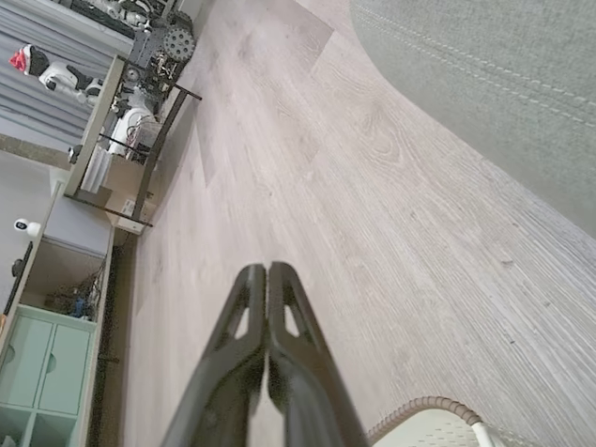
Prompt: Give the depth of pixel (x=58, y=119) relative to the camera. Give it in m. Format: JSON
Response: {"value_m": 3.59}

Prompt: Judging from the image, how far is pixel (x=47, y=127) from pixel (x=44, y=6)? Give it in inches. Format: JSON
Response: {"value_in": 36}

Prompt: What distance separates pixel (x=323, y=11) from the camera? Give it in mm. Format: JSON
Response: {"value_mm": 1397}

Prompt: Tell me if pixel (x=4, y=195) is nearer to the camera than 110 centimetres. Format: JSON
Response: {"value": false}

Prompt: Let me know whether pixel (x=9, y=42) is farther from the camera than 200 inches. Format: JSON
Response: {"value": false}

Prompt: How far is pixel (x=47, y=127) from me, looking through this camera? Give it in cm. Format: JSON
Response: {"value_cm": 359}

